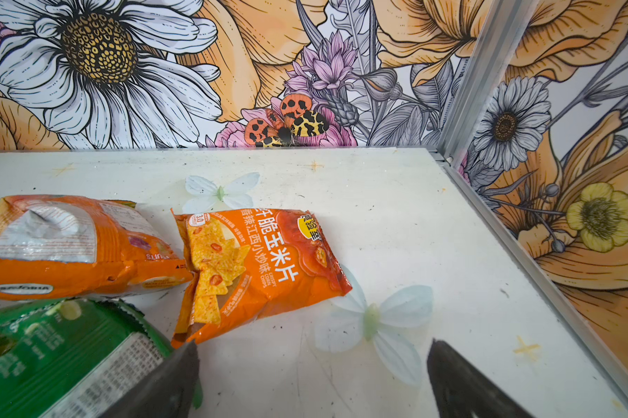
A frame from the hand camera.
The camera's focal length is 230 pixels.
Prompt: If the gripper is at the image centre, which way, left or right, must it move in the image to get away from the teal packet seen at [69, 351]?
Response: right

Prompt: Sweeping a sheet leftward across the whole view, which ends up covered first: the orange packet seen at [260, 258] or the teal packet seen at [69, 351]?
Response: the orange packet

